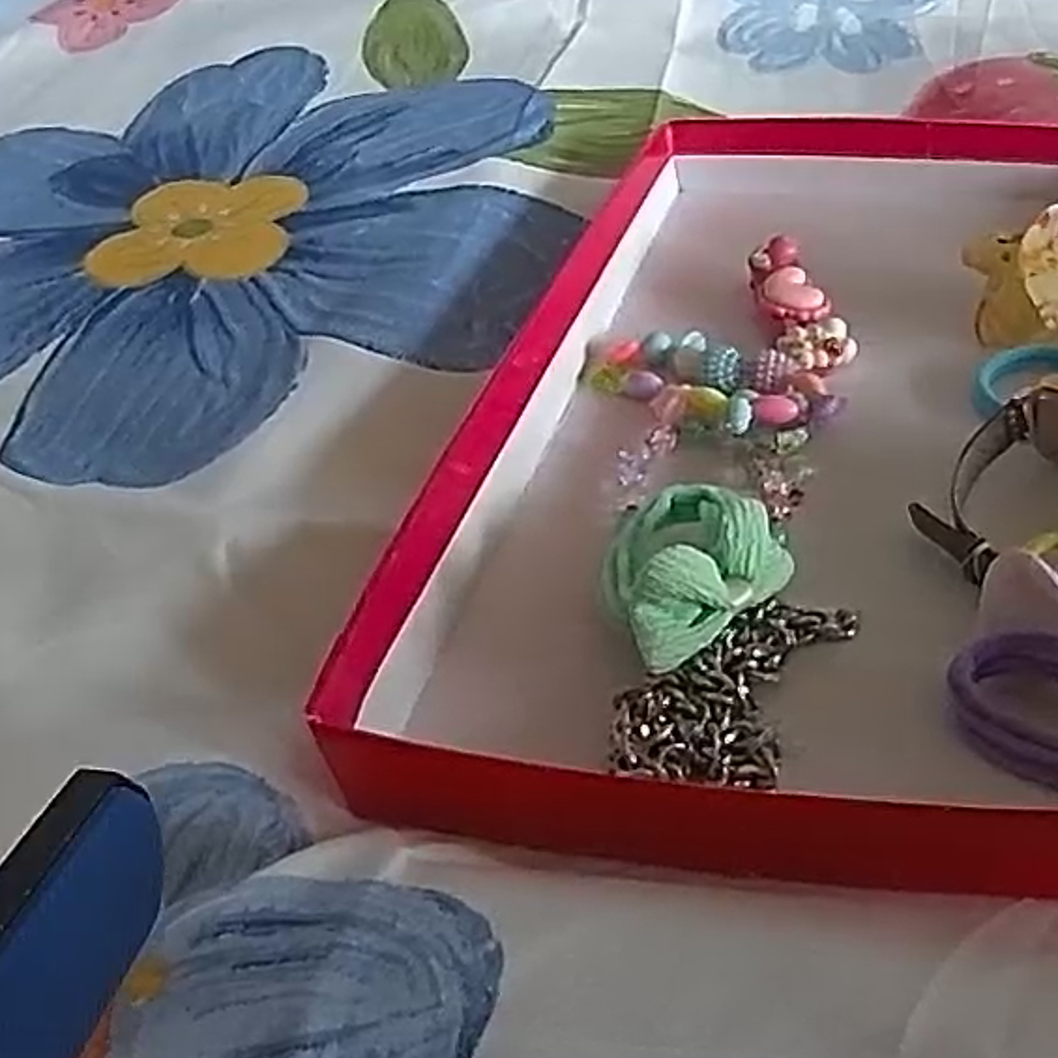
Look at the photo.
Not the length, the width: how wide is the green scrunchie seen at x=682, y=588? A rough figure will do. To fit around the green scrunchie seen at x=682, y=588, the fingers should spread 0.04 m.
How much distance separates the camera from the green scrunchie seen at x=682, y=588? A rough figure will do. In this image, the depth of the green scrunchie seen at x=682, y=588 is roughly 0.22 m.
